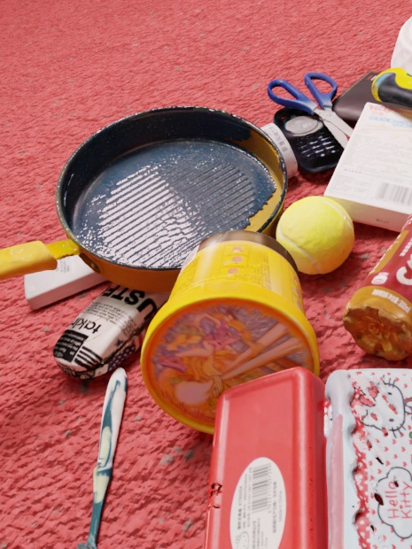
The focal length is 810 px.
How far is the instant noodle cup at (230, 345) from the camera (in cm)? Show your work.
Edge pixels: (141, 372), (300, 284)
Physical span ≈ 13.1 cm
Span in pixels = √((300 - 141)² + (372 - 284)²) = 182 px
Depth = focal length × physical span / span in pixels = 810 × 13.1 / 182 = 58.3 cm
